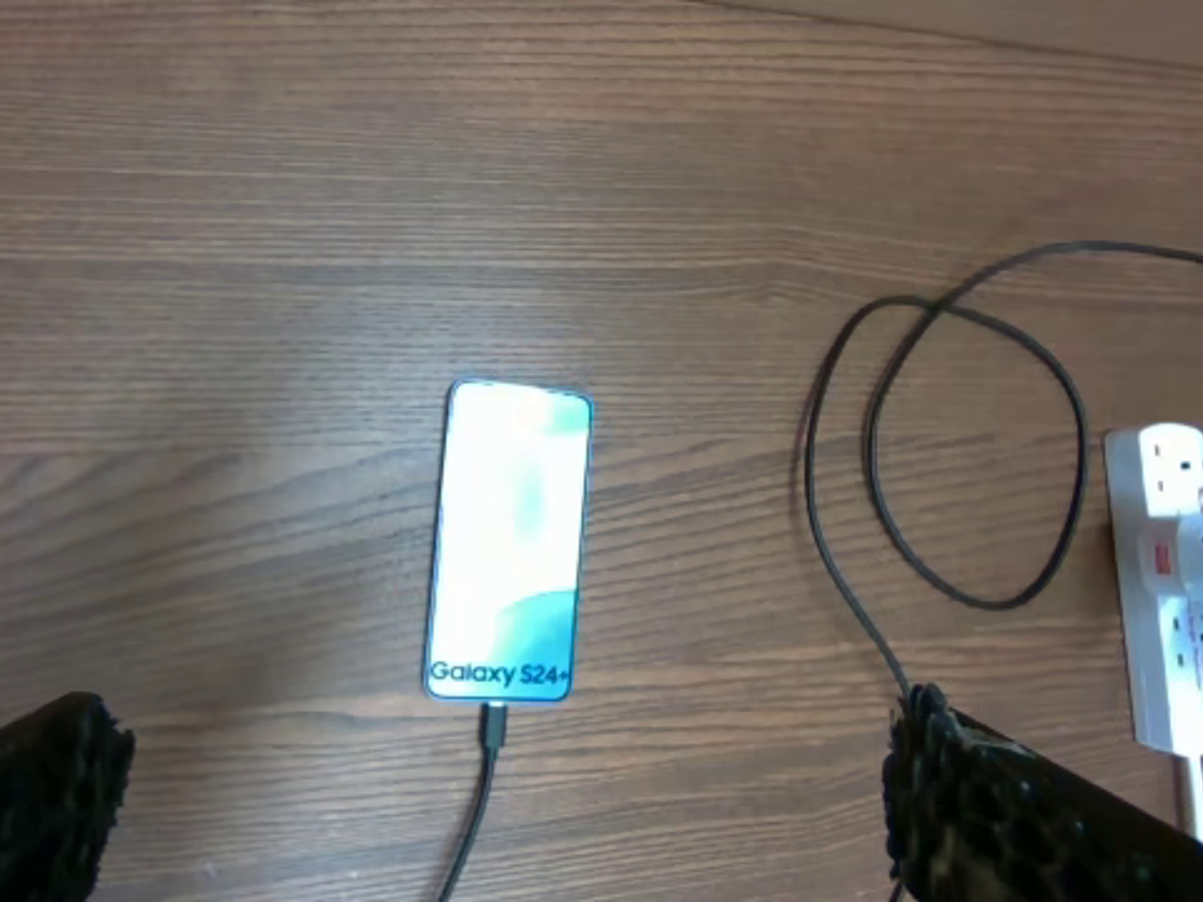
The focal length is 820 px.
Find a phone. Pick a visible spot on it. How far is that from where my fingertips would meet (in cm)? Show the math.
Where the fingertips would meet: at (508, 740), depth ≈ 9.5 cm
Phone: at (517, 449), depth ≈ 41.6 cm
Ahead = object depth − fingertip depth = 41.6 − 9.5 = 32.1 cm
Right of the fingertips ≈ 0.2 cm
Down from the fingertips ≈ -3.5 cm
Distance = √(ahead² + right² + down²) = √(32.1² + 0.2² + (-3.5)²) = 32.3 cm
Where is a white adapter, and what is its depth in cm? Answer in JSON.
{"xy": [1174, 575], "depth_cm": 48.1}
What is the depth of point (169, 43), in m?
0.39
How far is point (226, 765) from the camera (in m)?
0.38
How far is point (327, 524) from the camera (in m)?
0.40
